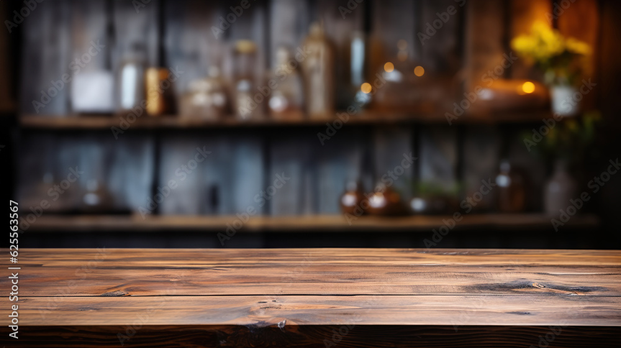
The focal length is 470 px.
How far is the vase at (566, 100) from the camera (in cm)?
176.1
